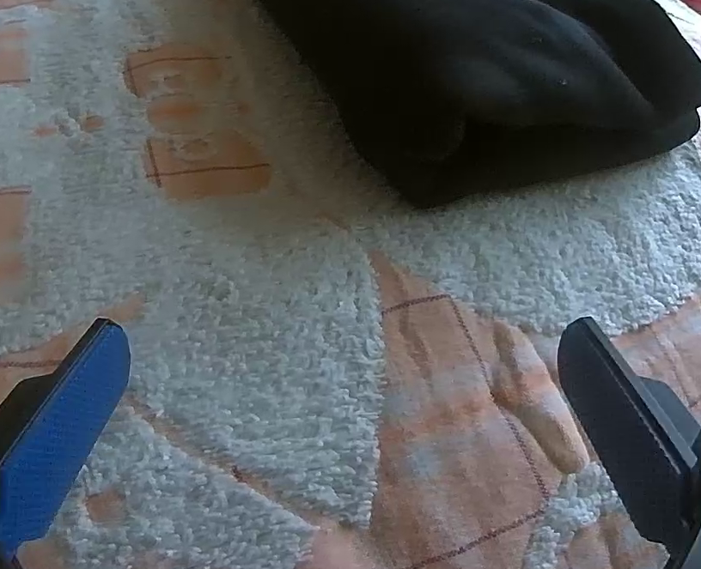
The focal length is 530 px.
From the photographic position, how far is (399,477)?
0.14 metres

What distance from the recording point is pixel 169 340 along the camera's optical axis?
14.7cm

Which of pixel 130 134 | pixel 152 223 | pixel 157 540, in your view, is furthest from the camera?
pixel 130 134

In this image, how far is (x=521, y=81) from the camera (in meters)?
0.16

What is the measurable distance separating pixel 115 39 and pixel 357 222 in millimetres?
165

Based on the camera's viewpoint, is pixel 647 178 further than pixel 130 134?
Yes

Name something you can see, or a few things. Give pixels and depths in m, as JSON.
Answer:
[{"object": "quilt", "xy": [256, 322], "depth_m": 0.157}]

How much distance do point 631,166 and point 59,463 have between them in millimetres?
266

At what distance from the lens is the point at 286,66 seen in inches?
9.33

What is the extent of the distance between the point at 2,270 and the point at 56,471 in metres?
0.10

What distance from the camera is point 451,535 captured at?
13.7cm

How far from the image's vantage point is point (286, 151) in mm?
204

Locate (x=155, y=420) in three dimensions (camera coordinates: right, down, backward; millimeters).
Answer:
(-51, 38, -134)

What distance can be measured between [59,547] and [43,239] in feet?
0.34

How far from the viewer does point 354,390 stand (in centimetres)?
15.2

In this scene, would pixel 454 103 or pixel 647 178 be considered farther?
pixel 647 178

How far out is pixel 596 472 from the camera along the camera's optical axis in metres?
0.15

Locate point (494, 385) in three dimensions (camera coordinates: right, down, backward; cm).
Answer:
(4.5, 3.3, -16.2)
